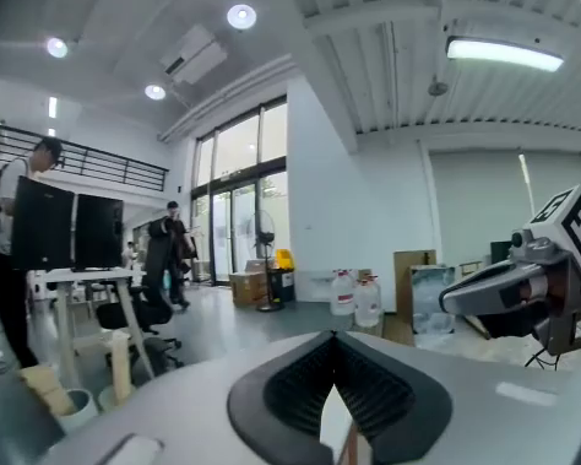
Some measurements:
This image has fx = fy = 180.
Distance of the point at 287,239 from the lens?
The camera is separated from the point at 287,239 by 3.53 meters.
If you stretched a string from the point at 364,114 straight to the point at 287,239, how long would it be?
The point at 364,114 and the point at 287,239 are 2.46 meters apart.
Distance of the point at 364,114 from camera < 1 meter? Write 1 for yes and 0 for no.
0
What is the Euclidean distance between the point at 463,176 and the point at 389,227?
As the crow flies, the point at 463,176 to the point at 389,227 is 1.42 meters.
